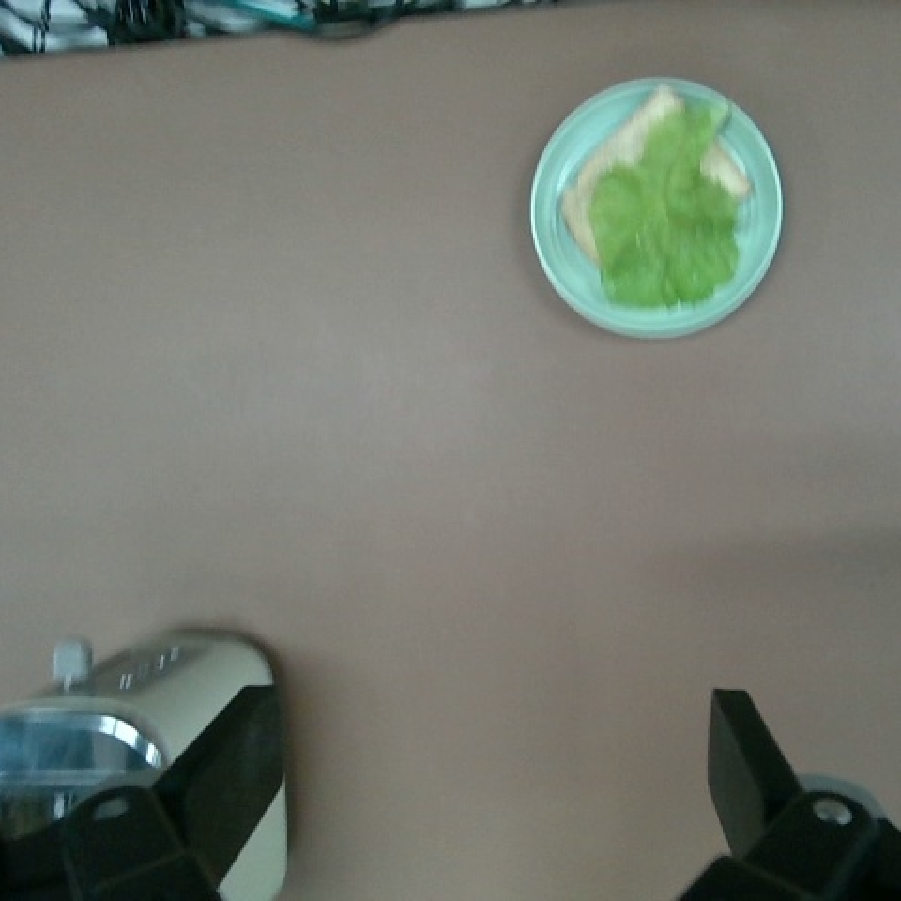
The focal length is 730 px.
<question>How broad is the blue plate @ (595, 121)? Reply in plain English.</question>
<answer>The breadth of the blue plate @ (595, 121) is about 19.9 centimetres.</answer>
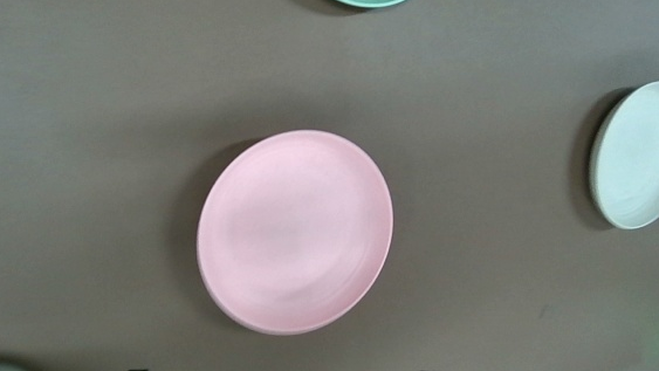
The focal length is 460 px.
<question>How broad is the pale pink plate? Reply in plain English.</question>
<answer>The breadth of the pale pink plate is about 19.9 centimetres.</answer>
